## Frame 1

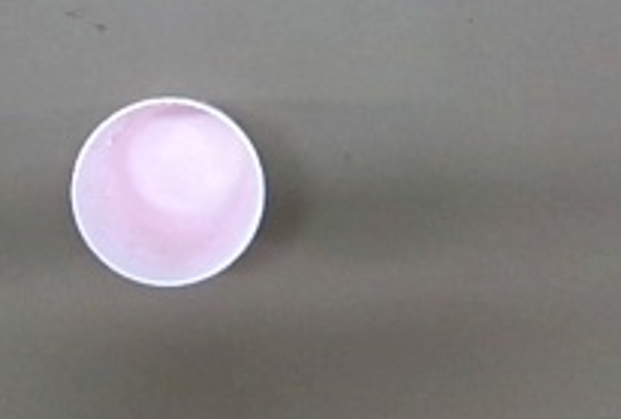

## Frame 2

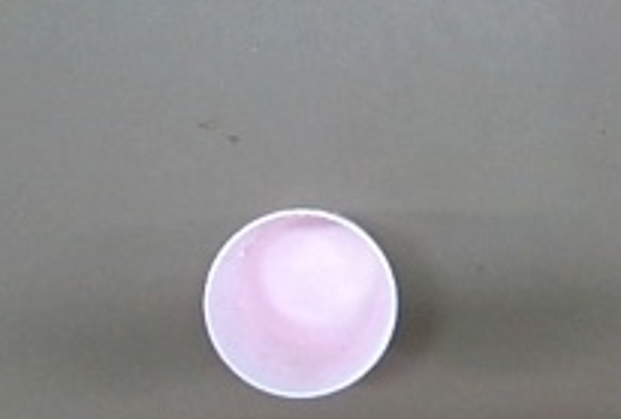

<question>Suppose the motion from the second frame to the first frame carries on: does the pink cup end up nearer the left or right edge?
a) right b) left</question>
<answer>b)</answer>
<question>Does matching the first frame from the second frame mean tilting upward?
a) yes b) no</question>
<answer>b)</answer>
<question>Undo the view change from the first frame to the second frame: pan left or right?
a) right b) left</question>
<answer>a)</answer>
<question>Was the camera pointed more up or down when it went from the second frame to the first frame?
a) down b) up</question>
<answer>a)</answer>
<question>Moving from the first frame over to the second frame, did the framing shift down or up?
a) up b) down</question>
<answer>a)</answer>
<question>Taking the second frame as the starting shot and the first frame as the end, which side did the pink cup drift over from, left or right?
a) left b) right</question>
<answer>b)</answer>
